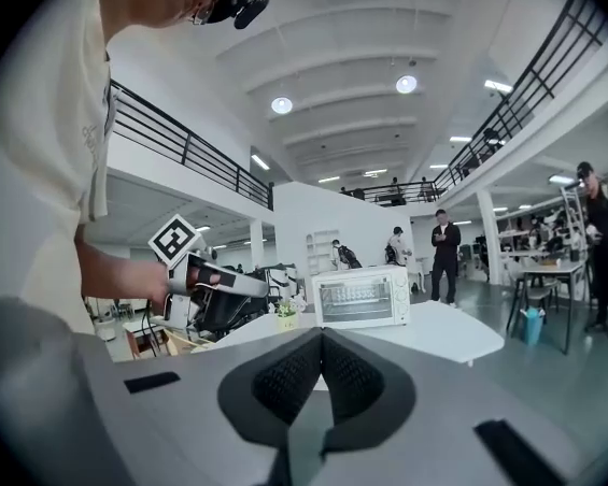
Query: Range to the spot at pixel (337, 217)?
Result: 14.0 feet.
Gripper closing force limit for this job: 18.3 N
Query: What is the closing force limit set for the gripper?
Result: 18.3 N
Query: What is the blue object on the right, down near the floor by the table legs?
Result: A bin
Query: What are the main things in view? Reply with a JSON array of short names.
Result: ["gripper jaws", "toaster oven", "white table", "small potted plant", "people", "black and white square marker", "blue bin", "railings", "ceiling lights"]
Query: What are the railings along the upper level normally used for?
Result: Keeping people from falling
